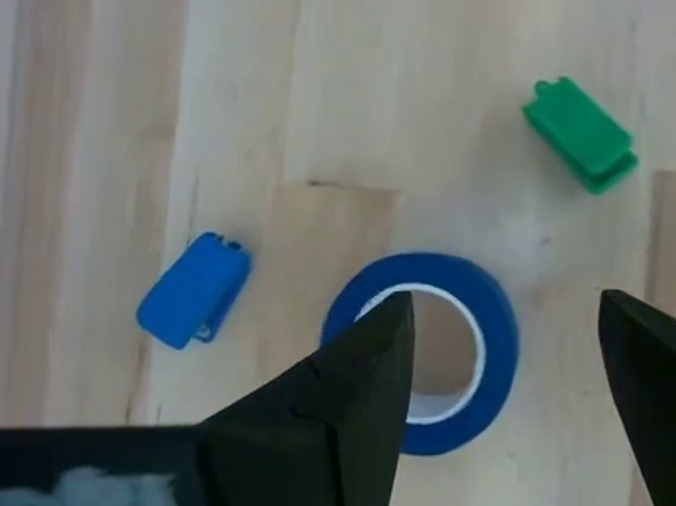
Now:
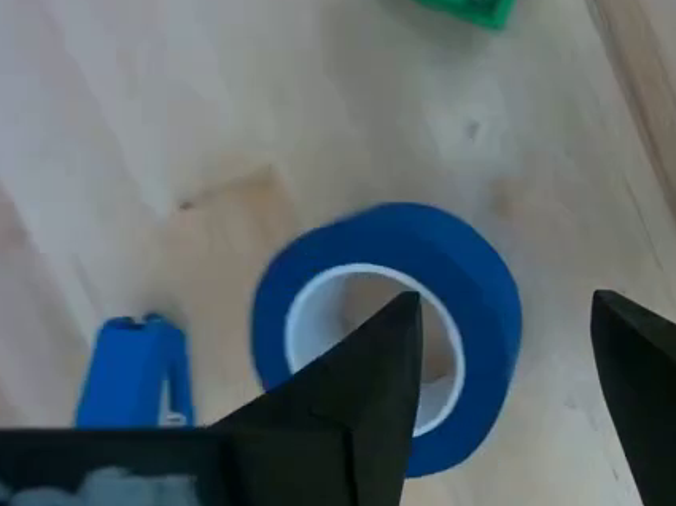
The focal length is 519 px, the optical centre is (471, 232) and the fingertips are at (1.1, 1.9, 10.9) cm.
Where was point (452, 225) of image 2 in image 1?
[504, 295]
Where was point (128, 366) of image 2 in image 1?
[204, 276]
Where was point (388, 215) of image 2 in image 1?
[469, 269]
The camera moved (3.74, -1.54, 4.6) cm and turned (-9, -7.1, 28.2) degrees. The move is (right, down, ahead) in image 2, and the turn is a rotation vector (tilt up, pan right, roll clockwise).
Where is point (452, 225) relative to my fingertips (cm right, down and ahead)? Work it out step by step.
Same point in image 1: (504, 295)
Lens distortion: small
Without the rotation = (504, 295) rotated by (9, 7.1, -28.2) degrees = (573, 178)
Parallax in x = 573 − 452 = 121 px
Pixels from centre = 573 − 471 = 102 px
Depth = (focal length × move right − pixels from centre × move ahead) / parallax = (519 × 3.74 − 102 × 4.6) / 121 = (1941.06 − 469.2) / 121 = 1471.86 / 121 = 12.2 cm
Right of the camera = (x − centre x) × depth / focal length = (452 − 471) × 12.2 / 519 = -0.4 cm
Down from the camera = (y − centre y) × depth / focal length = (225 − 232) × 12.2 / 519 = -0.2 cm
Offset = (right, down, depth) − fingertips = (-0.4, -0.2, 12.2) − (1.1, 1.9, 10.9) = (-1.5, -2.1, 1.3) cm
Between the fingers? no
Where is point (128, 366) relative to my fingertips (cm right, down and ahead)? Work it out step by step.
Same point in image 1: (204, 276)
Lens distortion: small
Without the rotation = (204, 276) rotated by (9, 7.1, -28.2) degrees = (312, 295)
Parallax in x = 312 − 128 = 184 px
Pixels from centre = 312 − 471 = -159 px
Depth = (focal length × move right − pixels from centre × move ahead) / parallax = (519 × 3.74 − (-159) × 4.6) / 184 = (1941.06 − (-731.4)) / 184 = 2672.46 / 184 = 14.5 cm
Right of the camera = (x − centre x) × depth / focal length = (128 − 471) × 14.5 / 519 = -9.6 cm
Down from the camera = (y − centre y) × depth / focal length = (366 − 232) × 14.5 / 519 = 3.7 cm
Offset = (right, down, depth) − fingertips = (-9.6, 3.7, 14.5) − (1.1, 1.9, 10.9) = (-10.7, 1.8, 3.6) cm
Between the fingers? no
